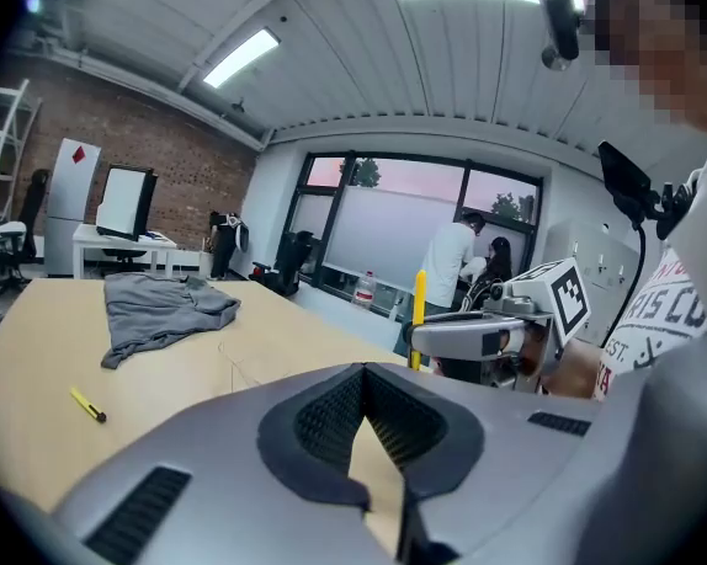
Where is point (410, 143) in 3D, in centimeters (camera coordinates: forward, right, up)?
(200.8, 73.7, 181.9)

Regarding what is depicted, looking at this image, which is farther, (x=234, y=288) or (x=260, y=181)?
(x=260, y=181)

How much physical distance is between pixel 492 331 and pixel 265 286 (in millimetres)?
2395

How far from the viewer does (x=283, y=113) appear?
229.7 cm

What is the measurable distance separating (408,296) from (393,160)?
1.986m

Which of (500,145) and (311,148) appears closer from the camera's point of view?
(500,145)

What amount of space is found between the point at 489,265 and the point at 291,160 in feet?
10.982

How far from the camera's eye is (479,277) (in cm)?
139.1

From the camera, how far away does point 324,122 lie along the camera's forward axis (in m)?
2.394

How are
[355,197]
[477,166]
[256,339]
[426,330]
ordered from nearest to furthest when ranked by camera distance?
[426,330], [256,339], [477,166], [355,197]

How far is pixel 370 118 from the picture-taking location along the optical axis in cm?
205.3

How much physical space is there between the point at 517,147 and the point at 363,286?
2495 mm

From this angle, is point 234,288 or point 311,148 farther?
point 311,148

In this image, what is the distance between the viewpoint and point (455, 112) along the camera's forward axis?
149.8 cm

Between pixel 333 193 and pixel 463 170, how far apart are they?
1961 mm

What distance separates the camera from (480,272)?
1.416 meters

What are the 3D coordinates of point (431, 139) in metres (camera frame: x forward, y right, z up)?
(1.797, 0.939, 1.734)

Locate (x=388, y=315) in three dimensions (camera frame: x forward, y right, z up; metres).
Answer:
(2.443, 0.466, -0.448)

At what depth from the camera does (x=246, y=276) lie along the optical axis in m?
3.284

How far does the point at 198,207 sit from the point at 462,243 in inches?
161.64

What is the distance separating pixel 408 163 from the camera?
230.3 centimetres

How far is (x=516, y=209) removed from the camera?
1722 millimetres

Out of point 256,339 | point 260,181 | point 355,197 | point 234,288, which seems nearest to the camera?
point 256,339
